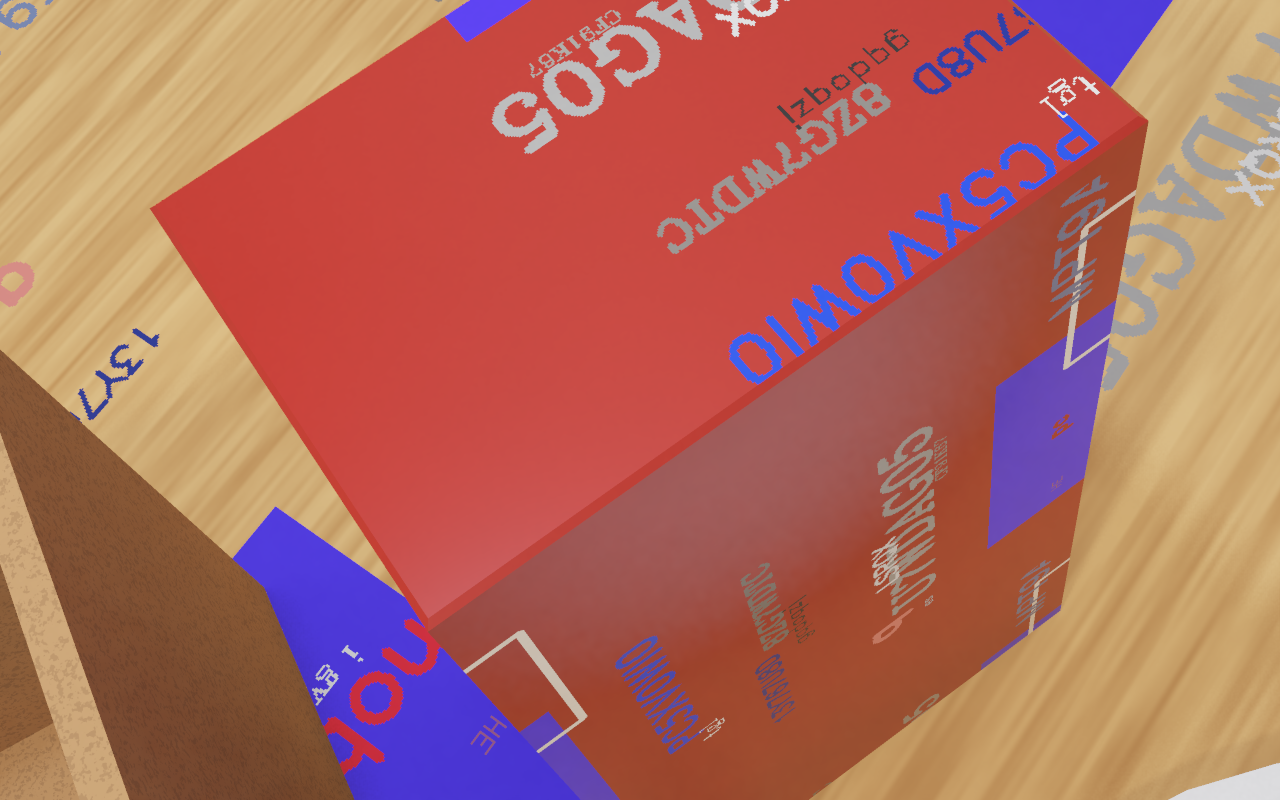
(1) The box at (695, 357) — depth?
[a] 17 centimeters
[b] 11 centimeters
Solution: [a]
(2) Guess how far the spot at pixel (481, 406) is from the lens.
[a] 17 centimeters
[b] 76 centimeters
[c] 36 centimeters
Solution: [a]
(3) From this vantage point, how far off is the spot at pixel (346, 709)?
[a] 33 centimeters
[b] 8 centimeters
[c] 64 centimeters
[d] 17 centimeters
Solution: [a]
(4) Which one's nearer, the spot at pixel (995, 666) or the spot at pixel (731, 528)?
[a] the spot at pixel (731, 528)
[b] the spot at pixel (995, 666)
Solution: [a]
(5) What's the range from the camera to the spot at pixel (62, 459)?
[a] 48 centimeters
[b] 25 centimeters
[c] 181 centimeters
[d] 94 centimeters
Solution: [b]
